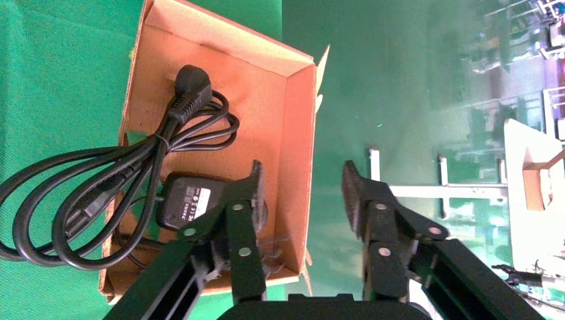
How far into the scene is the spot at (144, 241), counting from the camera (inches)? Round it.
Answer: Somewhere near 10 inches.
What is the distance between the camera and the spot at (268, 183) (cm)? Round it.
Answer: Looks like 33 centimeters.
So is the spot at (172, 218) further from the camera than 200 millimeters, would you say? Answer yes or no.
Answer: Yes
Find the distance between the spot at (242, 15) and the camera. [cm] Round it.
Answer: I'd estimate 32 centimeters.
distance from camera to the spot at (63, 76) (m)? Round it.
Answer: It's about 0.22 meters away.
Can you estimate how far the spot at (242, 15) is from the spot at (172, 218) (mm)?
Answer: Close to 231 millimeters.
